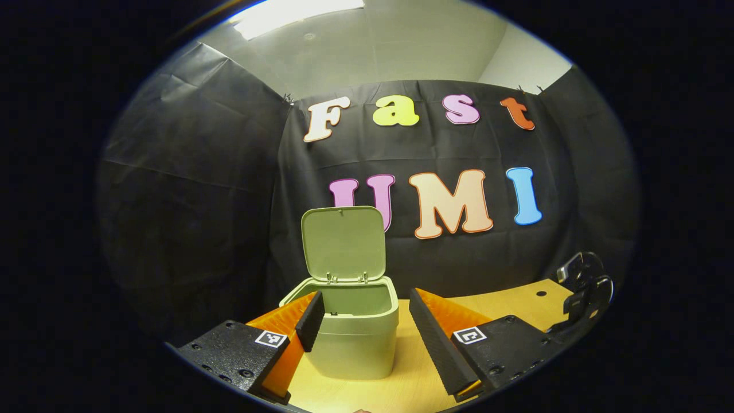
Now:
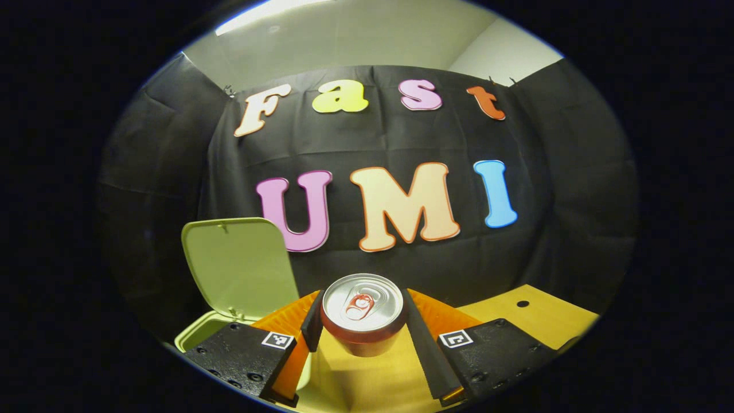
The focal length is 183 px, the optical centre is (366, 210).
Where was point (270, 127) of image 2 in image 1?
[338, 135]
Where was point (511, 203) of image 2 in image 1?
[537, 204]
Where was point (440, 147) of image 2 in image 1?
[478, 156]
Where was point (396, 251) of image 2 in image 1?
[442, 239]
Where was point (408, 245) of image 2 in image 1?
[451, 235]
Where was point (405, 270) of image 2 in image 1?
[449, 255]
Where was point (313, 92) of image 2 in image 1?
[371, 105]
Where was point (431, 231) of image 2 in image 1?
[470, 225]
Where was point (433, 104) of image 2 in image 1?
[472, 117]
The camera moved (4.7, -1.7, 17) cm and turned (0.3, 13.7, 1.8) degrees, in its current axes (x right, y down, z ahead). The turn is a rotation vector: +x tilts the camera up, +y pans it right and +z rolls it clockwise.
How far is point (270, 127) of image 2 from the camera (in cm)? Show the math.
Match in image 1: (338, 135)
Lens distortion: too large to triangulate
Depth by eye ≈ 60.8 cm
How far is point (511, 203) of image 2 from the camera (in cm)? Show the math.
Match in image 1: (537, 204)
Lens distortion: too large to triangulate
Depth by eye ≈ 54.6 cm
